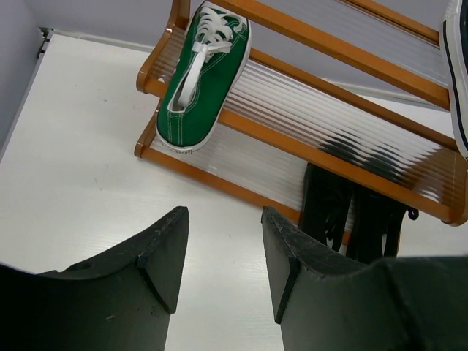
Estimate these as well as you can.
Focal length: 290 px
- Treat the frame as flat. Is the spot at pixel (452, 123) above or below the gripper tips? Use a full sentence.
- The spot at pixel (452, 123) appears above the gripper tips in the frame.
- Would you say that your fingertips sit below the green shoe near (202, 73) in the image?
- Yes.
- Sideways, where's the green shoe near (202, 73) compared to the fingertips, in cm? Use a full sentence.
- The lateral offset of the green shoe near (202, 73) from the gripper fingertips is 3.4 cm to the left.
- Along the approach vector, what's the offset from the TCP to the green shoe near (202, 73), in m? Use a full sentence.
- Measured along the approach axis, the fingertips are short of the green shoe near (202, 73) by 0.232 m.
